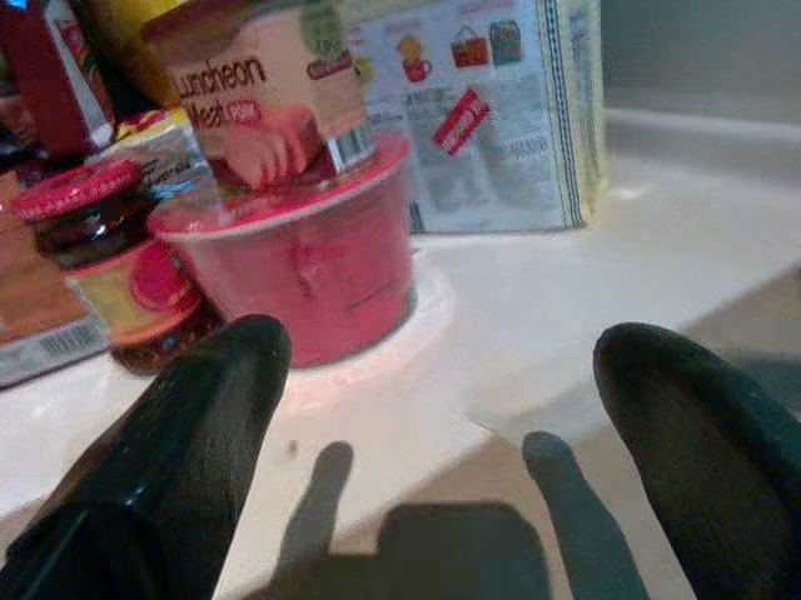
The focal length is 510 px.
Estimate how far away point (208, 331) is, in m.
0.29
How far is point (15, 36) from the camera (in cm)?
24.1
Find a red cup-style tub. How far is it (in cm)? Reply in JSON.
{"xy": [316, 259], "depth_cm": 22.2}
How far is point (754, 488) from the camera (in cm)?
6.1
